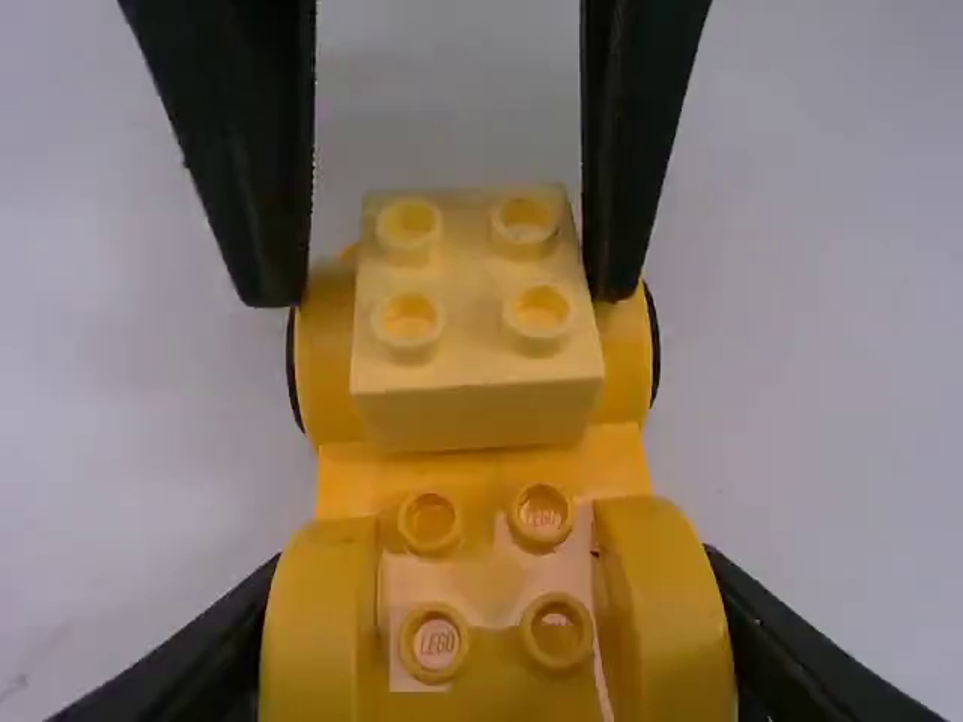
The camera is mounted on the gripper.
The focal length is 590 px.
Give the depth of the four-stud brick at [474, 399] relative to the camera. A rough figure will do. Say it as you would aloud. eight centimetres
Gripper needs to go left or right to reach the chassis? left
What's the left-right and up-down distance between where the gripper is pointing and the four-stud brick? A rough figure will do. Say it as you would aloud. zero centimetres left / four centimetres up
